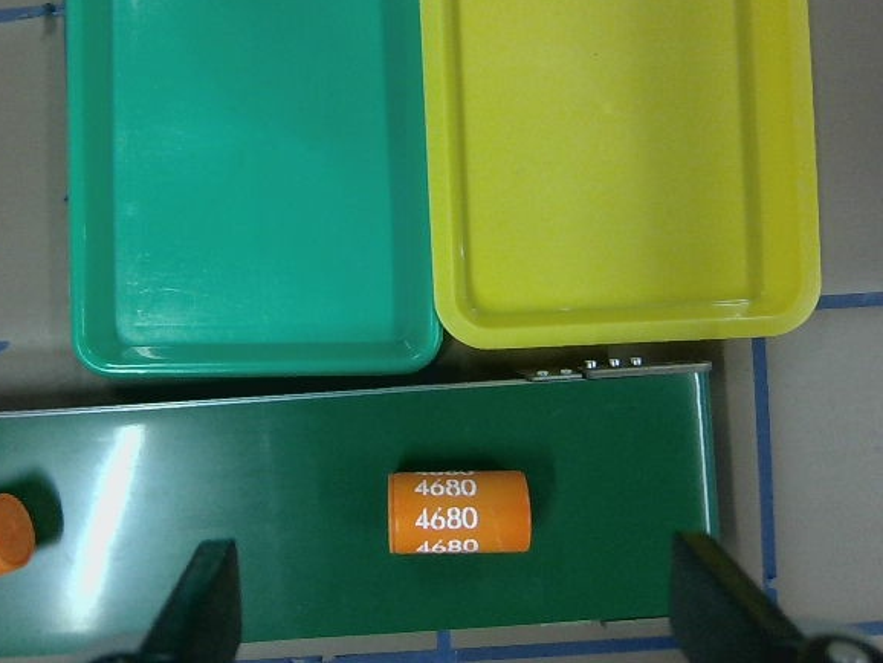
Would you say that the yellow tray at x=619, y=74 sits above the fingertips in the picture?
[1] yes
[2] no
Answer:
1
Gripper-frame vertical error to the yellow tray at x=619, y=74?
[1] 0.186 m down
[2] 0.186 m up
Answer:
2
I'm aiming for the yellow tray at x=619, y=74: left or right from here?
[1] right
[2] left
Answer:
1
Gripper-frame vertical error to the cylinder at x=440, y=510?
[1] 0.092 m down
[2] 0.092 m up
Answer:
1
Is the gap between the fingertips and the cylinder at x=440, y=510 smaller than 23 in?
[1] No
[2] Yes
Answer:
2
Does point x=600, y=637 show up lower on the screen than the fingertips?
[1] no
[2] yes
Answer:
2
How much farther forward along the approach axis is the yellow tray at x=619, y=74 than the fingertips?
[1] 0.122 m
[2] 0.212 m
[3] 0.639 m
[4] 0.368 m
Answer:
4
